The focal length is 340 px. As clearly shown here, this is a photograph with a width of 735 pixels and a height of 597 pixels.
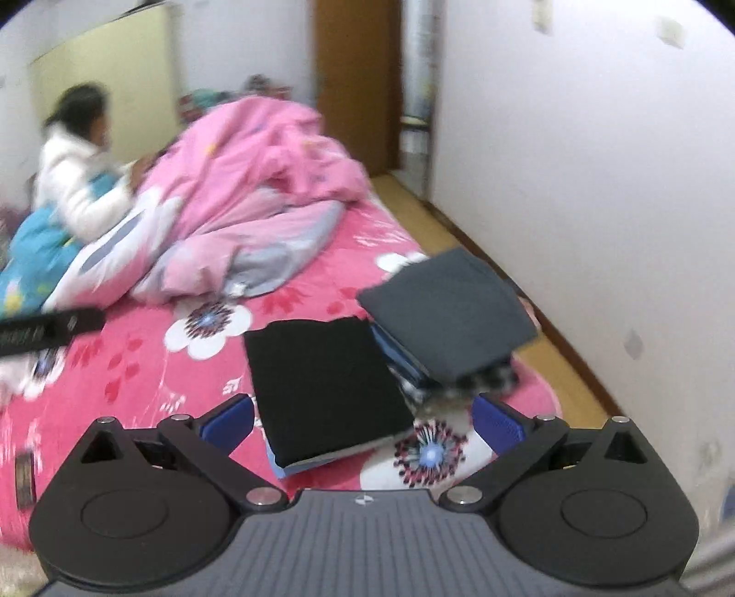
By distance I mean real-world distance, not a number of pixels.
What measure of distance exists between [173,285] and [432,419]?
69.1 centimetres

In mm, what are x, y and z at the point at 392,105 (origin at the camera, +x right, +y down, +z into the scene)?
(225, -1717, 2424)

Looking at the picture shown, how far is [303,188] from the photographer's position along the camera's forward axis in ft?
3.696

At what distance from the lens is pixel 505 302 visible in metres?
0.603

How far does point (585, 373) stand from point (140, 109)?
2936mm

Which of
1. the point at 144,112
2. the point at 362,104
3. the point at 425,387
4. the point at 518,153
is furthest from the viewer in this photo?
the point at 362,104

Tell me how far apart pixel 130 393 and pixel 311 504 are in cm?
82.9

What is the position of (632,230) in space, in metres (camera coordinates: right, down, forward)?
(0.921, -0.287, 0.877)

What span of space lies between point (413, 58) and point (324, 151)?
1.861 meters

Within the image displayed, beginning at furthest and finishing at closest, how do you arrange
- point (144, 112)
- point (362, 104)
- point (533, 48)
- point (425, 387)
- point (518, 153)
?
point (362, 104)
point (144, 112)
point (518, 153)
point (533, 48)
point (425, 387)

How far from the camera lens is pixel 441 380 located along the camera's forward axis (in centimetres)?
50.2

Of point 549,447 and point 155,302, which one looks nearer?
point 549,447

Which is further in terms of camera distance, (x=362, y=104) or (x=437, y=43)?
(x=362, y=104)

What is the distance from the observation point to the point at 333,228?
1.106 meters

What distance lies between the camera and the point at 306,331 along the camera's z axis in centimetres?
67.1

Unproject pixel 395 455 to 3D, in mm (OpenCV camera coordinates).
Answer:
(54, 253, 568)

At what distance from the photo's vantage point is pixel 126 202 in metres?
0.796

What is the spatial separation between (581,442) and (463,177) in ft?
6.544

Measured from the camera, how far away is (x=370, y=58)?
1.987m

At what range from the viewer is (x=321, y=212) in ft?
3.614

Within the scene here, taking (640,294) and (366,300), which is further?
(640,294)

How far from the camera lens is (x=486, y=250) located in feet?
5.917

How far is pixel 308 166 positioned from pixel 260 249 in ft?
1.371
